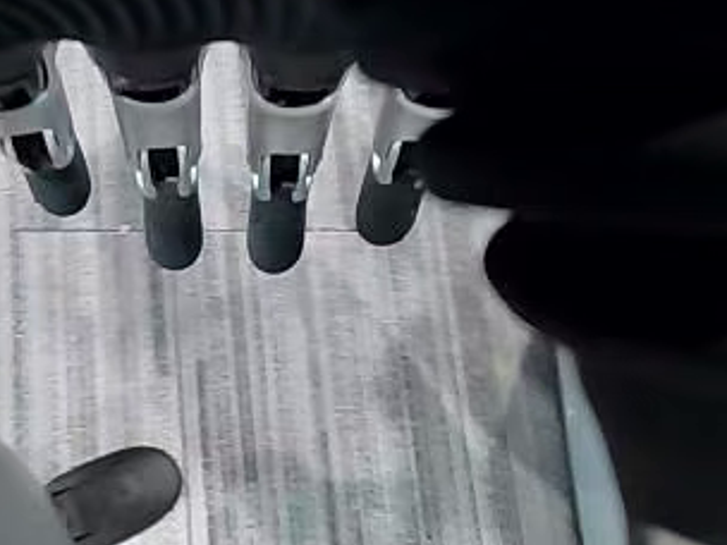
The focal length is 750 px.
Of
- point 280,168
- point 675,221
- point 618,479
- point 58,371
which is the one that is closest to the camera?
point 675,221

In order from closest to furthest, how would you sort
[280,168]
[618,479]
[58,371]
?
[618,479], [280,168], [58,371]

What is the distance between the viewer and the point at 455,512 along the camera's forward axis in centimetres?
56.6

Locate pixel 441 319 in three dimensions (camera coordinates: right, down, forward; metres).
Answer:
(0.060, 0.038, 0.608)

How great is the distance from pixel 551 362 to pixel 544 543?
139mm

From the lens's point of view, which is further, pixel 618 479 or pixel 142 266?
pixel 142 266

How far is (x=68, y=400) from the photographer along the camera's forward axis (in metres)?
0.491

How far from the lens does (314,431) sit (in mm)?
547

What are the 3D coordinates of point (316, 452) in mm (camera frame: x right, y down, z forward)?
(-34, 134, 543)

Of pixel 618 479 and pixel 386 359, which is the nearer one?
pixel 618 479

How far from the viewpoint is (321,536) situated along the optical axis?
0.527m

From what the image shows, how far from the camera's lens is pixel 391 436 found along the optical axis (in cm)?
56.6

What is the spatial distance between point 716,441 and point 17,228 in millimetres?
529

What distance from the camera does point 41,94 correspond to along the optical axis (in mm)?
120

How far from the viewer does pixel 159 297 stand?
0.535 metres

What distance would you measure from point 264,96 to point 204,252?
0.445m

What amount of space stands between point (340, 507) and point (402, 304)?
0.166 metres

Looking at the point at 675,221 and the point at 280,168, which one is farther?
the point at 280,168

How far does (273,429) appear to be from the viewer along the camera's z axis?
53.7cm

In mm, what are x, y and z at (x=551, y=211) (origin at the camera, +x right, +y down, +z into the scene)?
(15, -5, 64)

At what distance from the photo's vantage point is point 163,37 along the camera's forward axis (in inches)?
2.73

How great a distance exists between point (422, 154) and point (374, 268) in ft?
1.745

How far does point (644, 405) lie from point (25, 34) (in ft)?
0.224
